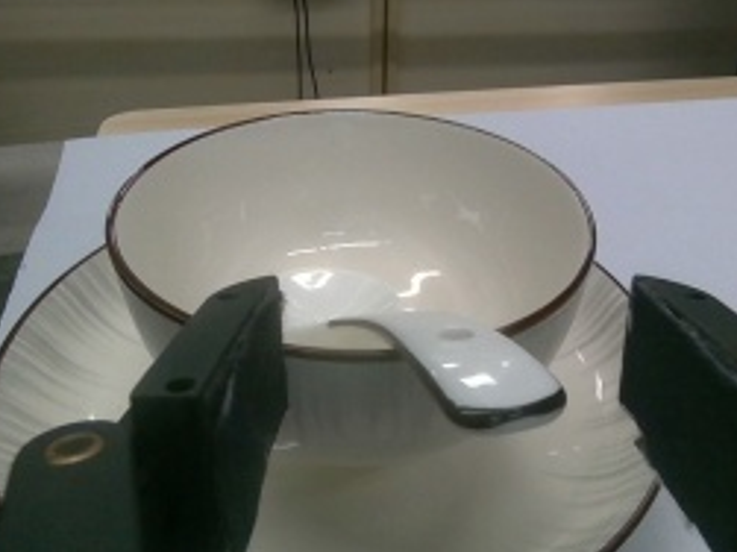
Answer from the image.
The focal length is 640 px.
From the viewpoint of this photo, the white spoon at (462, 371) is 9.1cm away.
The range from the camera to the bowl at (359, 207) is 20.3cm.
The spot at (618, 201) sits 30.8cm from the camera.
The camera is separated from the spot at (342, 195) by 20.2cm.
